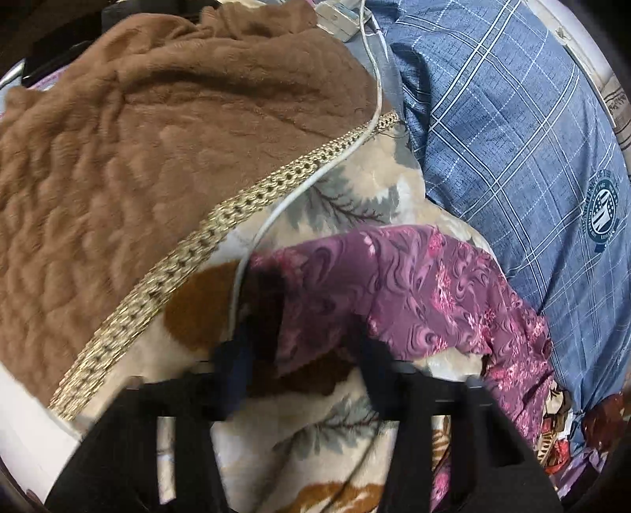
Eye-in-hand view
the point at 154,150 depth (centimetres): 8.4
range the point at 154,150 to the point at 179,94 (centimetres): 3.3
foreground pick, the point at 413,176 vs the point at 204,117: point at 204,117
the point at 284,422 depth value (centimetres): 11.5
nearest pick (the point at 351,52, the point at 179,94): point at 179,94
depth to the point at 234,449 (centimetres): 9.7
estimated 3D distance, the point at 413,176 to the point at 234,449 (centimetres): 25.9
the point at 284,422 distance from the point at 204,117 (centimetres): 16.9
